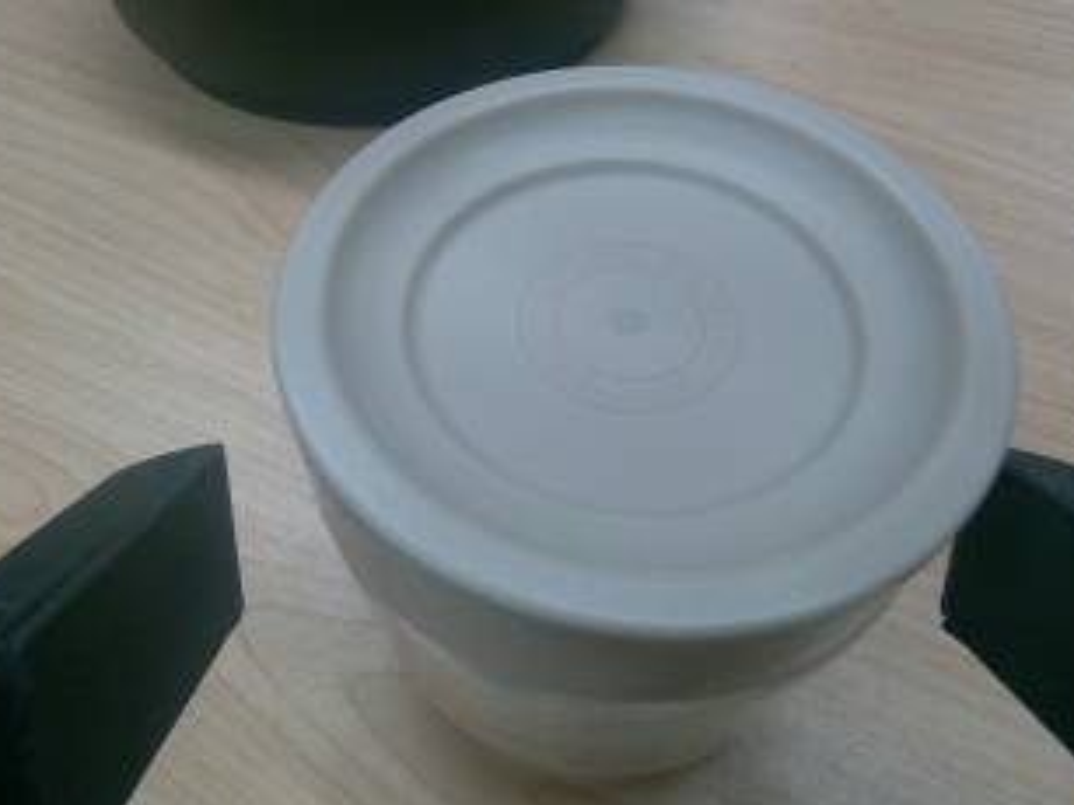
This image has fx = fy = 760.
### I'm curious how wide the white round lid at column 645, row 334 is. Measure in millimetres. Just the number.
75

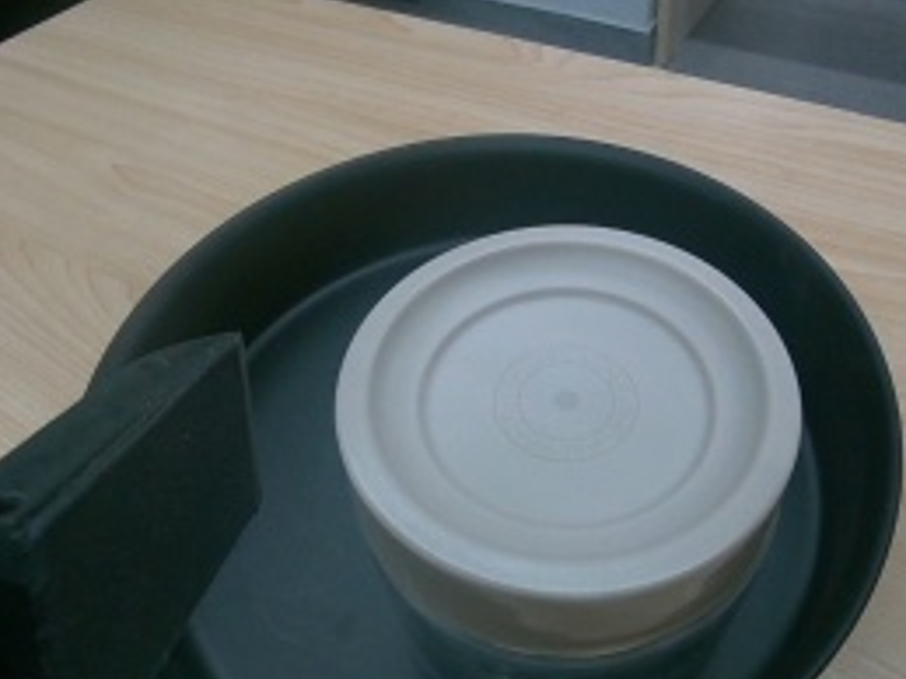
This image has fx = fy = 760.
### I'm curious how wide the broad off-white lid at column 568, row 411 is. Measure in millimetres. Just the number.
73

